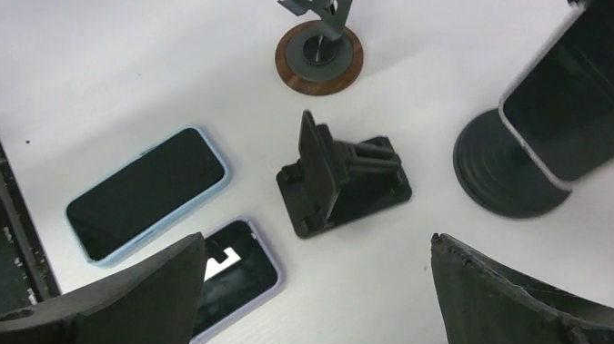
If the photo were mistakenly rotated 180 degrees and then flipped top-to-bottom, which side of centre would the dark phone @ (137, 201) be on, right or left?
(a) right
(b) left

(a)

Scanning the gripper left-to-right across the camera view, does it line up with the dark phone after or before crossing where it is now?
(a) after
(b) before

(b)

